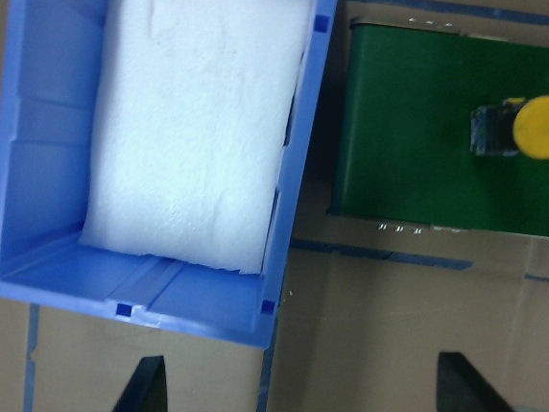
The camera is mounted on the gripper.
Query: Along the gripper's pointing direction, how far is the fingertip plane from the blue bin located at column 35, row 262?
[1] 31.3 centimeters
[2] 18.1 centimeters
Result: [2]
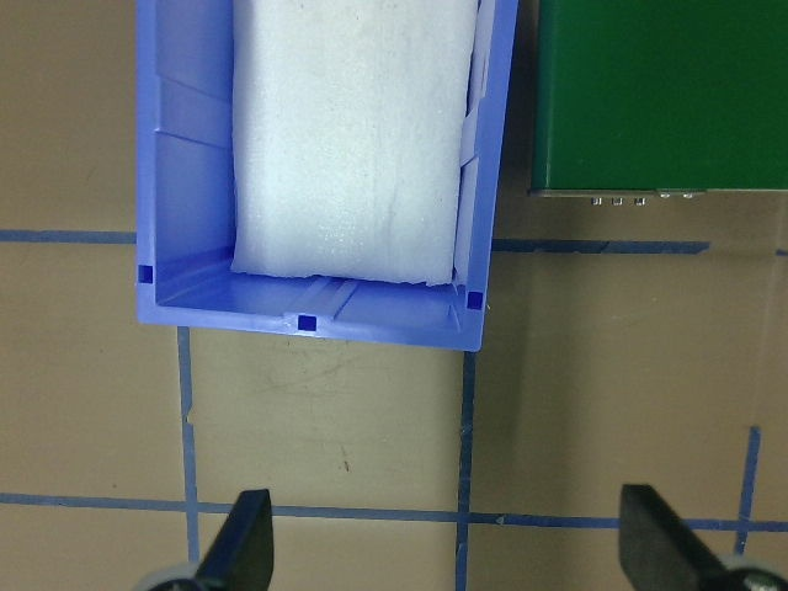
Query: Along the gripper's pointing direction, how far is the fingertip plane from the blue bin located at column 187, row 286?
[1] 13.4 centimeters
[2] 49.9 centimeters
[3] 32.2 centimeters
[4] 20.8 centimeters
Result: [4]
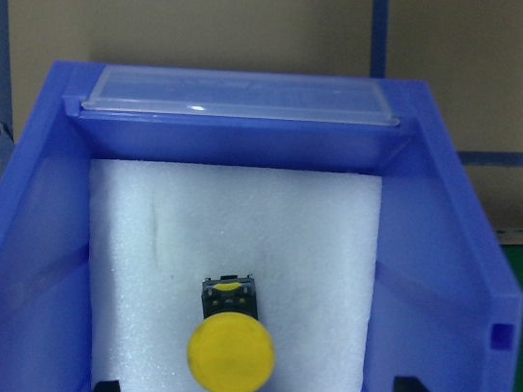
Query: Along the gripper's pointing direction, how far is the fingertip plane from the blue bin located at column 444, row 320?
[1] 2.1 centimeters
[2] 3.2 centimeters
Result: [2]
